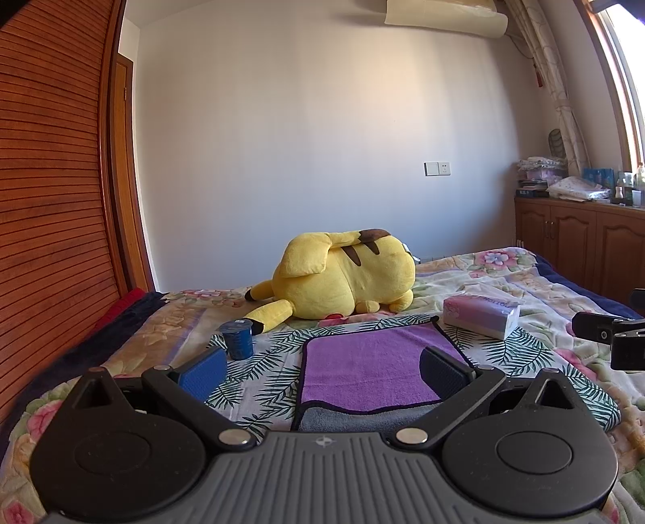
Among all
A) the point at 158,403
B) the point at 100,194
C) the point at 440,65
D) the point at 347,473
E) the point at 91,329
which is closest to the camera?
the point at 347,473

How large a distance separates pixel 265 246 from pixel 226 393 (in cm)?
134.1

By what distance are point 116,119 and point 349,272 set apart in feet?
5.61

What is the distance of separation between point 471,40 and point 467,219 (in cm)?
128.8

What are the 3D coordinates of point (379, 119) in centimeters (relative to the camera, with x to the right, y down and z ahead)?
(30.9, -91.5, 153.3)

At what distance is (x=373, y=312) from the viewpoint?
2.461ft

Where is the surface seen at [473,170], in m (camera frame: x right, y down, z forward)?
(0.908, -0.667, 1.600)

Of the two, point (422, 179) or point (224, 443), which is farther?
point (422, 179)

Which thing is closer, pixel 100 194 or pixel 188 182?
pixel 100 194

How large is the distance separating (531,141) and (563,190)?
616mm

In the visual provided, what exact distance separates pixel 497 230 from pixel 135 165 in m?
2.35

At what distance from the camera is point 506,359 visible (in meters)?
0.42

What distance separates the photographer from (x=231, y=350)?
1.762ft

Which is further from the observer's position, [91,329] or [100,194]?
[100,194]

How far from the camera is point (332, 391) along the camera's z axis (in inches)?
16.39

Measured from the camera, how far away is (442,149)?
1.57 m

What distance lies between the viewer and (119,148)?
1.35 m

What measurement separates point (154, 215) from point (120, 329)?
1271 millimetres

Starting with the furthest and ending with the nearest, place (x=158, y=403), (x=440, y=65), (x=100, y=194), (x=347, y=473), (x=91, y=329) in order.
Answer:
(x=440, y=65)
(x=100, y=194)
(x=91, y=329)
(x=158, y=403)
(x=347, y=473)

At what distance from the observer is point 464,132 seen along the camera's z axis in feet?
5.06

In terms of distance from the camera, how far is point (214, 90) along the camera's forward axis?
1.46 metres

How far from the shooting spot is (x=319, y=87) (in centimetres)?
147.7

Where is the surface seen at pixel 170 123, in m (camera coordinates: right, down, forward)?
(-0.959, -0.960, 1.494)
